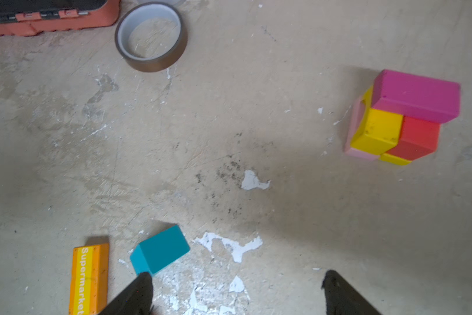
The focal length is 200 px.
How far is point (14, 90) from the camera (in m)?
0.266
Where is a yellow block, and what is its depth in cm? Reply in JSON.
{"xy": [90, 257], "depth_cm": 19.4}
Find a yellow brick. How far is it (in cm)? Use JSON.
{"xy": [388, 158], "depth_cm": 20.2}
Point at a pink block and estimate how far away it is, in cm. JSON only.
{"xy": [419, 97], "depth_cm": 16.0}
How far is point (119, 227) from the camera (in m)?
0.214
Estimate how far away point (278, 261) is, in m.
0.195
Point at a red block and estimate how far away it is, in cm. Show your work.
Location: (419, 135)
Edges: (409, 160), (418, 119)
Apparent size = sqrt((418 - 409)^2 + (160 - 119)^2) = 42 px
Actual size: about 3.7 cm
Distance = focal length * actual size / apparent size = 200 * 3.7 / 42 = 17.6 cm
